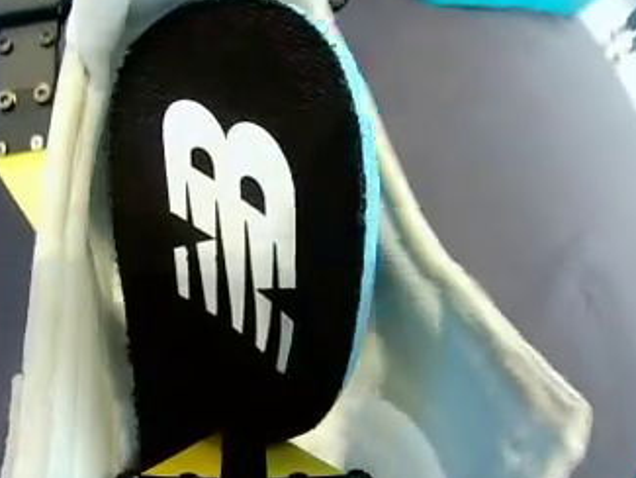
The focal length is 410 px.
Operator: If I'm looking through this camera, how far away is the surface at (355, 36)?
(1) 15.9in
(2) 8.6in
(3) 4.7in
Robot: (2)
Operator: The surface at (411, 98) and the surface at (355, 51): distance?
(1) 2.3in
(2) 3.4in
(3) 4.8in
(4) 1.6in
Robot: (4)
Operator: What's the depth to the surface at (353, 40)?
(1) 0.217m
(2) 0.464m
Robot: (1)
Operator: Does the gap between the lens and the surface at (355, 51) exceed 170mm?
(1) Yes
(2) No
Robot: (1)
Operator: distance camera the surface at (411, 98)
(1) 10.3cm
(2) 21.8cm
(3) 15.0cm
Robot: (2)
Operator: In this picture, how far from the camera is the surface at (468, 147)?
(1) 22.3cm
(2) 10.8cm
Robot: (1)
